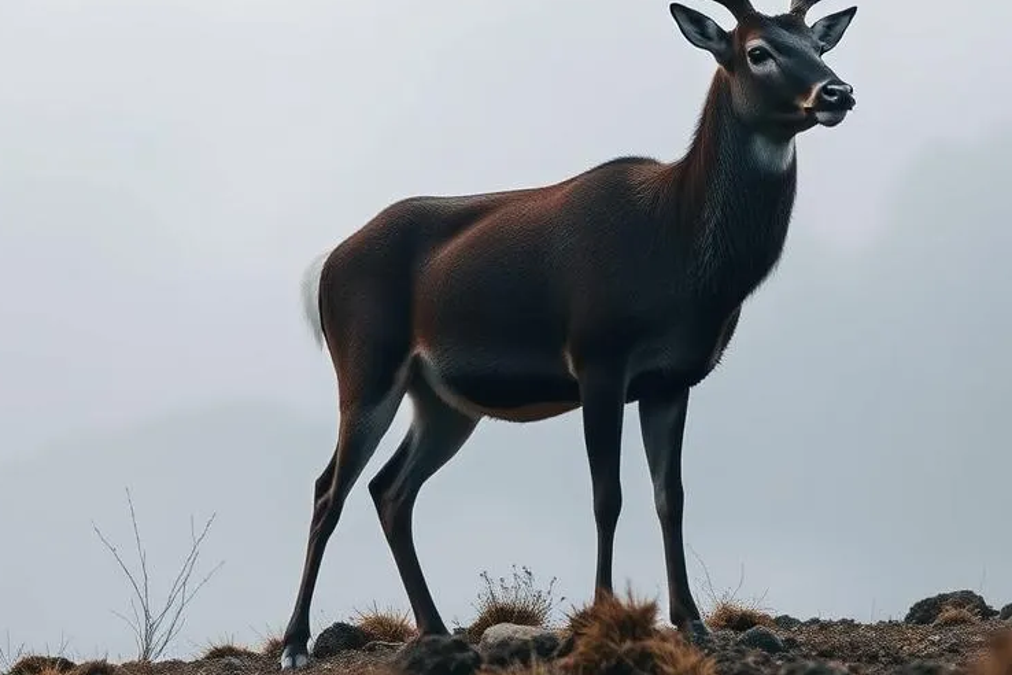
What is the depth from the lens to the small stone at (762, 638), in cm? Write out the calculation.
Edges: (741, 634), (786, 647)
True size across the view ~ 25.7 cm
Size in pixels = sqrt((786 - 741)**2 + (647 - 634)**2) = 47 px
Focal length ~ 3670 px
Distance = focal length * true size / size in pixels = 3670 * 25.7 / 47 = 2006.8 cm
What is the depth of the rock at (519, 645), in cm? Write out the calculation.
Edges: (478, 643), (561, 643)
True size across the view ~ 40.0 cm
Size in pixels = 561 - 478 = 83 px
Distance = focal length * true size / size in pixels = 3670 * 40.0 / 83 = 1768.7 cm
